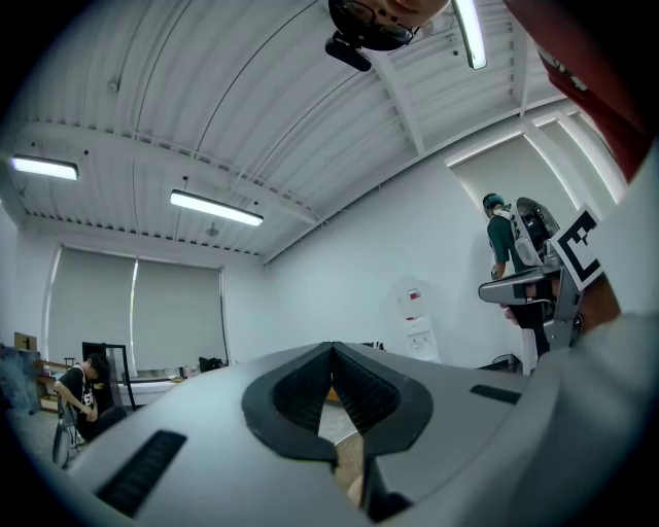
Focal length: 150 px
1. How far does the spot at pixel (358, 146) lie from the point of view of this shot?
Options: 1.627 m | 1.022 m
1.627 m
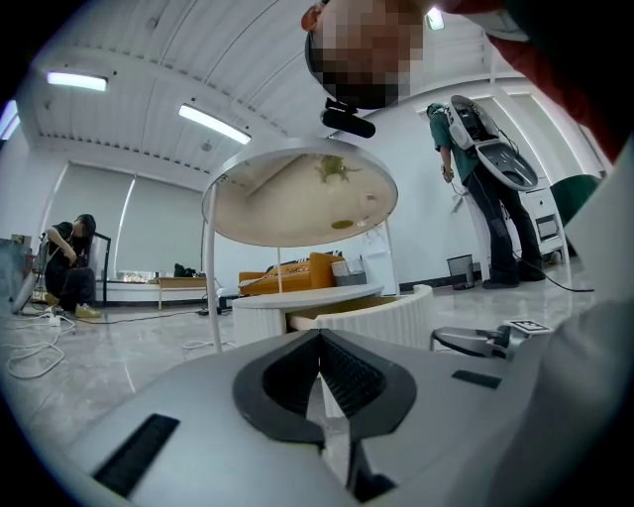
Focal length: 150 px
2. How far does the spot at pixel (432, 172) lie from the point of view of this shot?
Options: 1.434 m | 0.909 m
1.434 m
